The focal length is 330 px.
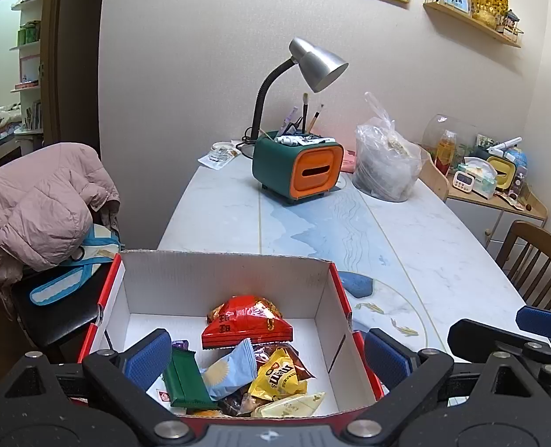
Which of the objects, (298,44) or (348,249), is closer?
(348,249)

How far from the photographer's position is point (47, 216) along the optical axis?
29.50 inches

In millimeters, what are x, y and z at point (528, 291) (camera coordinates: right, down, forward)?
(966, 230, 957)

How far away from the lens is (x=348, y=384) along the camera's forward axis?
32.0 centimetres

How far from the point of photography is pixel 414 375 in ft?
0.245

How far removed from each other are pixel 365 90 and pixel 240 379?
1111mm

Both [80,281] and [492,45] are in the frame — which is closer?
[80,281]

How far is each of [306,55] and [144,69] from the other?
598 mm

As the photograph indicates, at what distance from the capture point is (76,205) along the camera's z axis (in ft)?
2.713

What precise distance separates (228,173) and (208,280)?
0.531 metres

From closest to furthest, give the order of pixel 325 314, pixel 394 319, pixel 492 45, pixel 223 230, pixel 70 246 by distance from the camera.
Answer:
1. pixel 325 314
2. pixel 394 319
3. pixel 223 230
4. pixel 70 246
5. pixel 492 45

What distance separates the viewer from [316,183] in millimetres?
803

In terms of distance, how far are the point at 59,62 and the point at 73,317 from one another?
2.233 meters

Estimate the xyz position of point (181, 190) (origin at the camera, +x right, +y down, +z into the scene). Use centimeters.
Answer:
(-37.8, -13.9, 129.2)

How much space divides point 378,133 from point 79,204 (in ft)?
2.867

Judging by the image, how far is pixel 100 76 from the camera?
40.65 inches

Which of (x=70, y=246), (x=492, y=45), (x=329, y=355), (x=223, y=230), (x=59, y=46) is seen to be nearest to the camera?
(x=329, y=355)

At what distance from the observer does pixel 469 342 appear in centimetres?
12.6

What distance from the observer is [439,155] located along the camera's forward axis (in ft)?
3.455

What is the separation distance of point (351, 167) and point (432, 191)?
11.68 inches

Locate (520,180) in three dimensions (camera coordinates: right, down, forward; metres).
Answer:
(1.039, -0.212, 1.103)

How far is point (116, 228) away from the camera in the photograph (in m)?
1.124

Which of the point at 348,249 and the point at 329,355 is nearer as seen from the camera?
the point at 329,355
